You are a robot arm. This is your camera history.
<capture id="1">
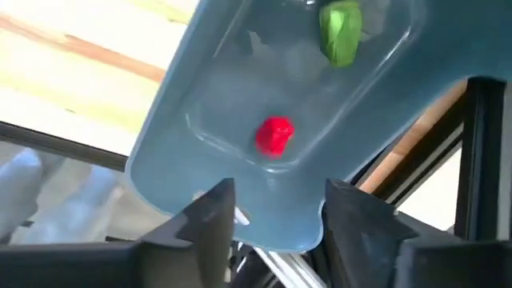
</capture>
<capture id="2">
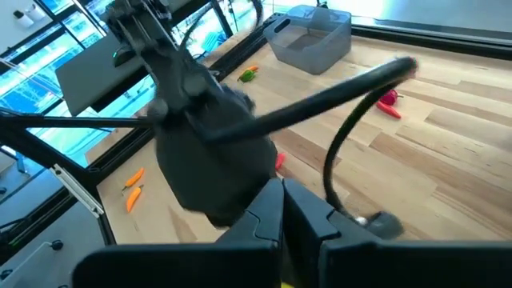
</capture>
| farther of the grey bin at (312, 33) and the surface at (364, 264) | The grey bin at (312, 33) |
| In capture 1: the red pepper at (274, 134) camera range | 8.3 inches |
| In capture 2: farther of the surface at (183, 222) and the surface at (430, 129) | The surface at (183, 222) |
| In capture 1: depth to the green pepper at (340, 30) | 6.3 inches |
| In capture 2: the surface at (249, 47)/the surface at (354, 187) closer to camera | The surface at (354, 187) |
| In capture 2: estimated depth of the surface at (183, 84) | 6.2 inches |
